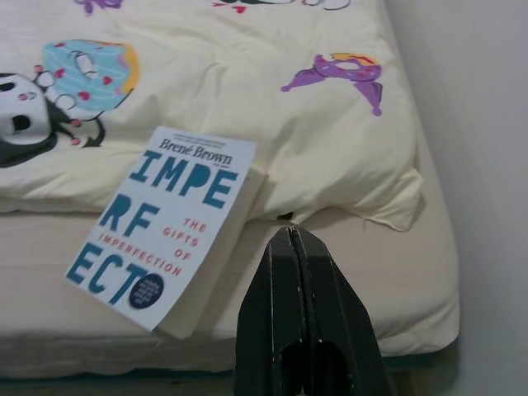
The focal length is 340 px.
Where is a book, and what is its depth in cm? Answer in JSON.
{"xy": [149, 242], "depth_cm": 31.8}
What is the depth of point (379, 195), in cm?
38.2
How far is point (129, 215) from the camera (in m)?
0.339
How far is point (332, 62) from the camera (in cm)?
43.1
